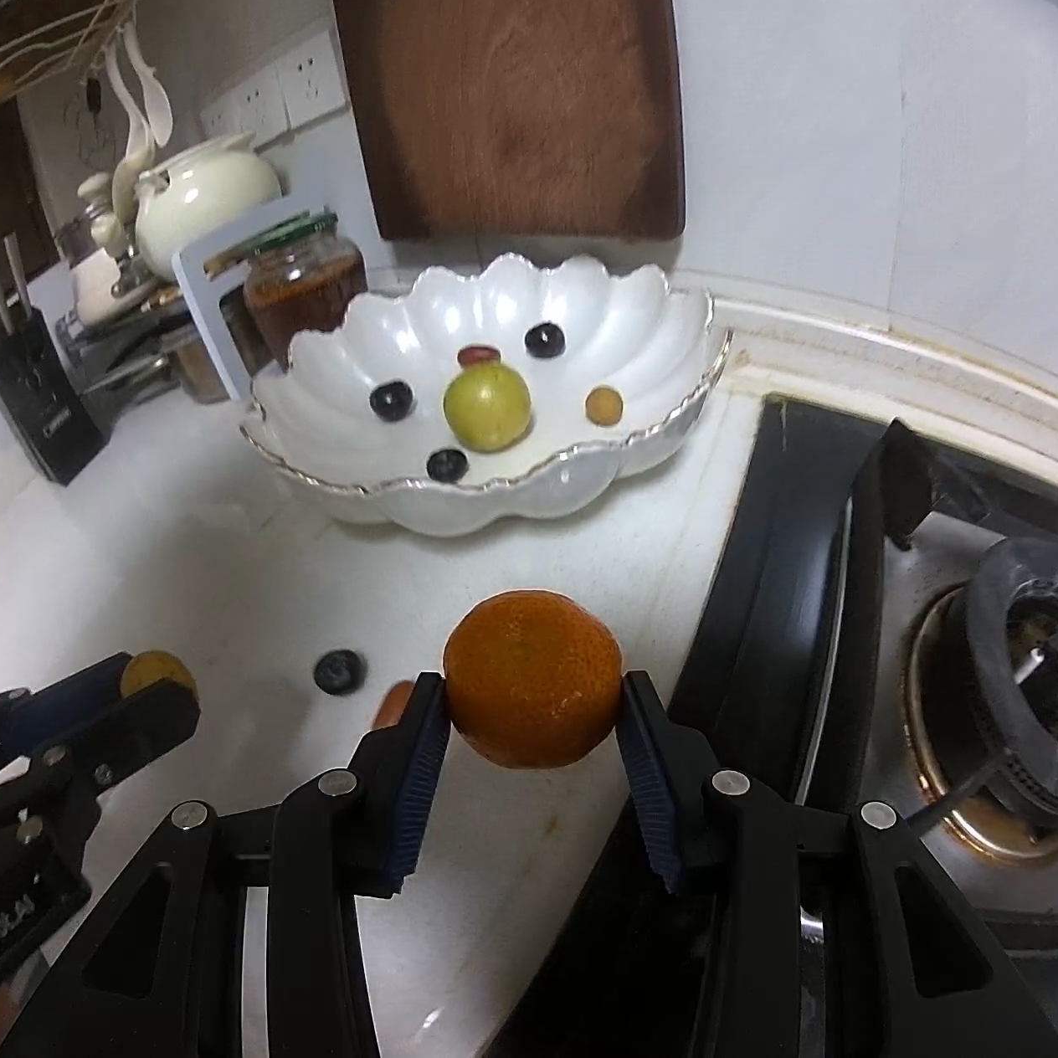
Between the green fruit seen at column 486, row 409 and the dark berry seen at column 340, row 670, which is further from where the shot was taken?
the green fruit
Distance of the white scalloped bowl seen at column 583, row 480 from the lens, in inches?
8.0 in
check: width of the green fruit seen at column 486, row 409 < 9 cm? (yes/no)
yes
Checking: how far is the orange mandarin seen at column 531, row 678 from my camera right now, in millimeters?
108 mm
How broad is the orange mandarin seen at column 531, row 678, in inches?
1.6 in
